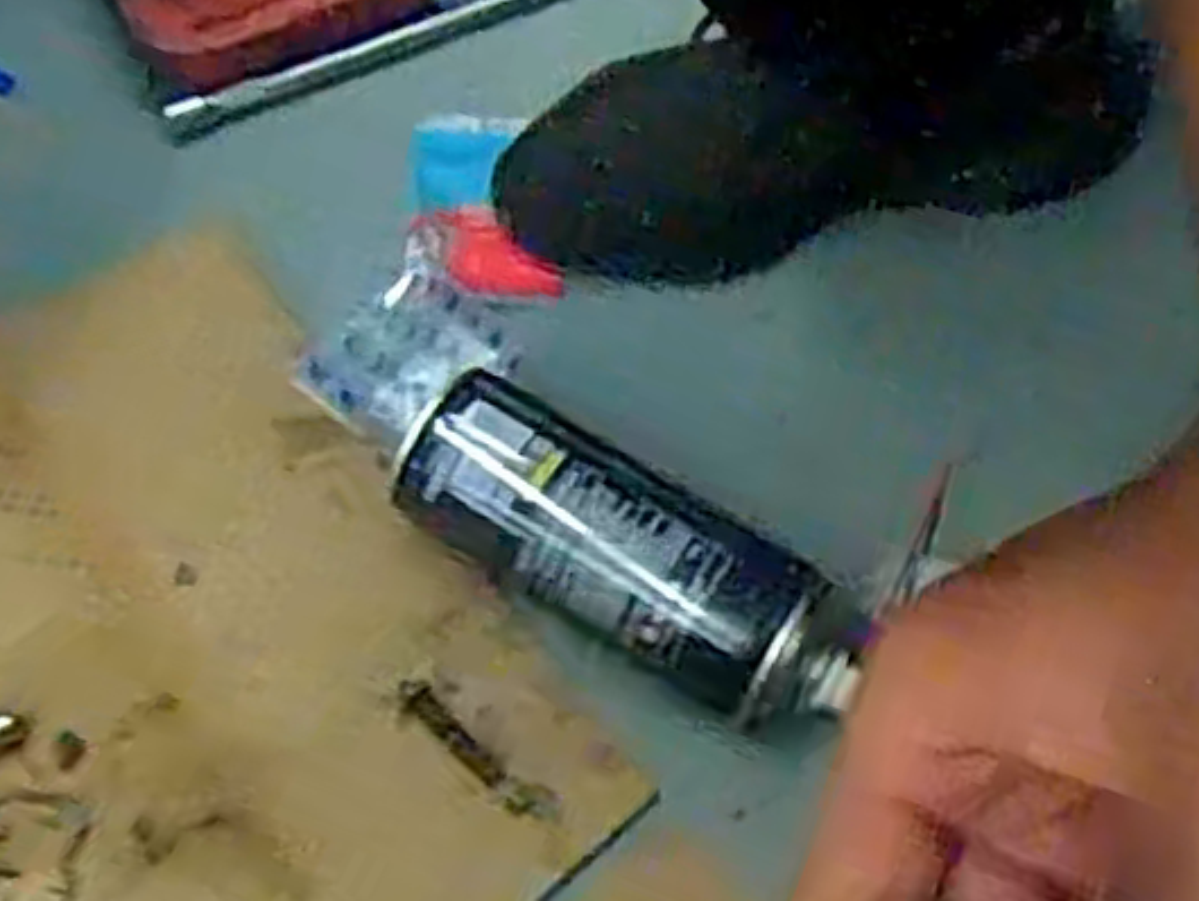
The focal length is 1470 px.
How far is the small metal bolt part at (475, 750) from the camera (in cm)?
52.4
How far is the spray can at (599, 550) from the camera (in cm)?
54.0
